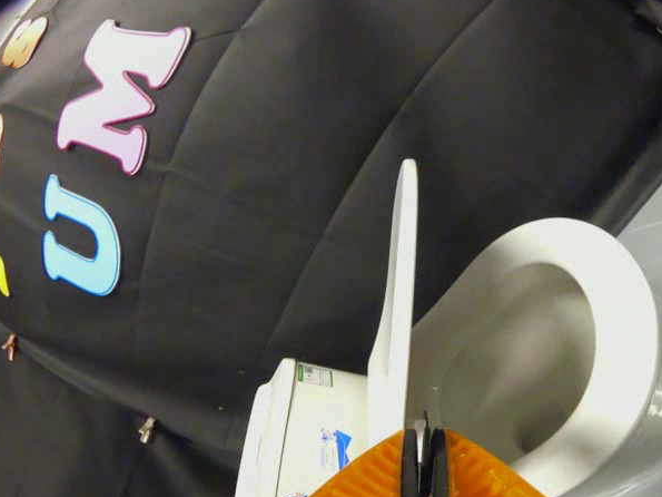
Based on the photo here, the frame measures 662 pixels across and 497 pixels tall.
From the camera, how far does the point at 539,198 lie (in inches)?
26.65

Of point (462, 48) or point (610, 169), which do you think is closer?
point (462, 48)

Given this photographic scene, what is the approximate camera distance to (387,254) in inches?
30.30

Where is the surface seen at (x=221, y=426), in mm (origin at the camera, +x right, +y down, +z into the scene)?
(-415, 667, 1081)

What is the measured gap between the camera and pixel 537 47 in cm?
52.4

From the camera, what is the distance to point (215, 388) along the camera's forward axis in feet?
3.30

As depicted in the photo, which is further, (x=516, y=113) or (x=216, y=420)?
(x=216, y=420)

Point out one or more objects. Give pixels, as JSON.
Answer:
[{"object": "thin white plastic toilet lid", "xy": [396, 314]}]

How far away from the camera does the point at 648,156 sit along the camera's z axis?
0.58m

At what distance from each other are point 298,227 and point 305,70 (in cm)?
35.9

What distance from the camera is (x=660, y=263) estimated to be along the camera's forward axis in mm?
518

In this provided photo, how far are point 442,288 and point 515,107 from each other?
0.48 m

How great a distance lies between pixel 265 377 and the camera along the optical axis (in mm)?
970

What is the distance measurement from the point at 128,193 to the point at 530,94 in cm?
87.6

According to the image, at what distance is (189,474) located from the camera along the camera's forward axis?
1.02 m

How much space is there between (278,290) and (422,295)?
0.33 metres

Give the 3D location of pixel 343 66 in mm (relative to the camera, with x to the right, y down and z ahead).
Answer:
(0, -383, 597)
